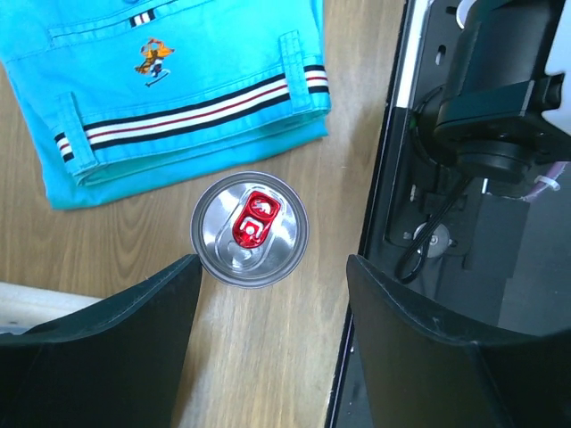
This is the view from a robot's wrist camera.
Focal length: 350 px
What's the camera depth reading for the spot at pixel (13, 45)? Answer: 24.0 centimeters
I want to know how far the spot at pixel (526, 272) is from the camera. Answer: 29.6 centimeters
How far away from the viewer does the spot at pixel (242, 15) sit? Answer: 24.4 centimeters
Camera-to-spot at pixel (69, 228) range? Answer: 28.2 centimeters
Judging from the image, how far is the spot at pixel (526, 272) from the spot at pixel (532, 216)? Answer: 4.8 centimeters
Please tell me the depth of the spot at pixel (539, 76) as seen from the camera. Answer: 14.0 centimeters
